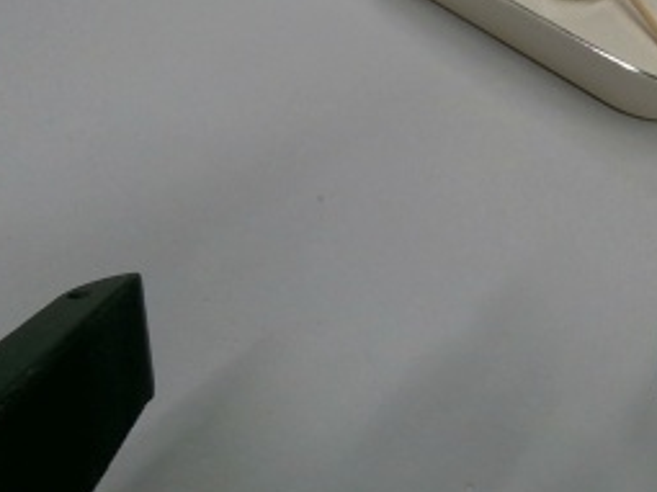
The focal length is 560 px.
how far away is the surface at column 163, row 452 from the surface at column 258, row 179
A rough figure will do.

74 millimeters

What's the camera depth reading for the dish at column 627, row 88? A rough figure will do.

163 millimeters

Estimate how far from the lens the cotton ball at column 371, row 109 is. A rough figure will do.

No cotton ball in view

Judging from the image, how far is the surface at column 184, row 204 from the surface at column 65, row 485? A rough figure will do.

89 millimeters

